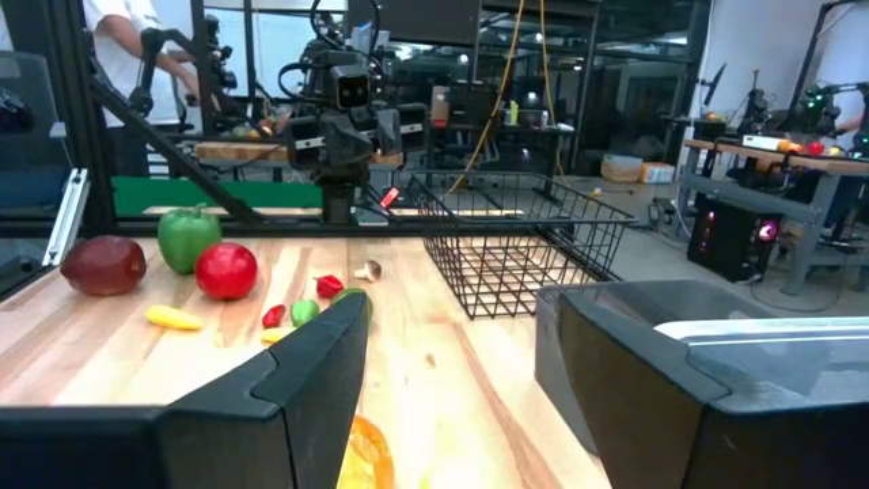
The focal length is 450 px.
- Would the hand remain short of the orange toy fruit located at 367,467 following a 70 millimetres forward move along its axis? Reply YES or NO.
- YES
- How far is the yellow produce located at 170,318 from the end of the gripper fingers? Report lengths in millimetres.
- roughly 440 millimetres
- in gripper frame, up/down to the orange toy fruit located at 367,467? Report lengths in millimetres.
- 191 millimetres down
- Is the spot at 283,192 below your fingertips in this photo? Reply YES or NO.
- NO
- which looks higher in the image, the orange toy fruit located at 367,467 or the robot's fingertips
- the robot's fingertips
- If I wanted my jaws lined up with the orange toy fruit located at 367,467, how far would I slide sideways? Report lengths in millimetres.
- 55 millimetres to the left
